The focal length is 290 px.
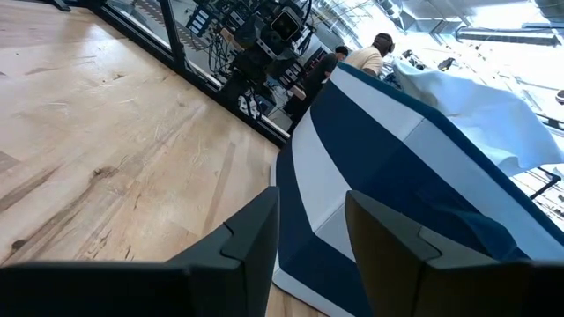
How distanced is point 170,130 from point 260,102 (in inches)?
13.39

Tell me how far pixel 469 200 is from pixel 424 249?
0.27 m

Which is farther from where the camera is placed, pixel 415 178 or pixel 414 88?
pixel 414 88

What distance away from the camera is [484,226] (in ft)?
0.91

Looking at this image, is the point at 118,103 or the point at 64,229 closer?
the point at 64,229

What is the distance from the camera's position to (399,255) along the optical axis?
0.07 meters

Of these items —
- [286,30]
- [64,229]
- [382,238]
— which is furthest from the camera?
[286,30]

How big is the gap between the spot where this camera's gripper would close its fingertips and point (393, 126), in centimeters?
20.0

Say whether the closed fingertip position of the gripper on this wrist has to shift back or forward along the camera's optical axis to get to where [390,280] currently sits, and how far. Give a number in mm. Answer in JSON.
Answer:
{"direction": "back", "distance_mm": 38}

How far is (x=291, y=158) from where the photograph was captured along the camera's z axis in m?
0.50

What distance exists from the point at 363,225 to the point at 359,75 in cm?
35.5

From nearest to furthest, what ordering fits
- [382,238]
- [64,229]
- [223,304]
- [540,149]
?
[223,304], [382,238], [64,229], [540,149]

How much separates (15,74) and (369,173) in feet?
1.35

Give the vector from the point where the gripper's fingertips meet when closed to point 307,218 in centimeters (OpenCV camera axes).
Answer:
(2.3, 5.2, 23.0)

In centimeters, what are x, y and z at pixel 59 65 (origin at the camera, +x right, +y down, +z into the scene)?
(-30.8, -13.2, 39.4)

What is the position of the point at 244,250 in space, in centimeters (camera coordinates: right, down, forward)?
(-0.8, 2.0, 6.2)

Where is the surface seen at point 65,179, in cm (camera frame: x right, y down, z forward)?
(-20.2, 1.8, 26.6)

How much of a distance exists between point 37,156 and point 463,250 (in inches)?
13.29

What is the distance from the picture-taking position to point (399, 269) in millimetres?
66

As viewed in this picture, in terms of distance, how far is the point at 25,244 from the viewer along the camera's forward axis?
0.20 metres

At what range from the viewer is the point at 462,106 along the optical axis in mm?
369

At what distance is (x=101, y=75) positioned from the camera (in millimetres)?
450

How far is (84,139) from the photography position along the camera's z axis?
321mm

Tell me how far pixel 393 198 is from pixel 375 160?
0.04 meters

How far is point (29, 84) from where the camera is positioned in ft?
1.08

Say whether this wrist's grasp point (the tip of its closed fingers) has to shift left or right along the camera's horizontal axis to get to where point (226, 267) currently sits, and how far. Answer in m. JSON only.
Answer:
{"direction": "left", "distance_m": 0.020}
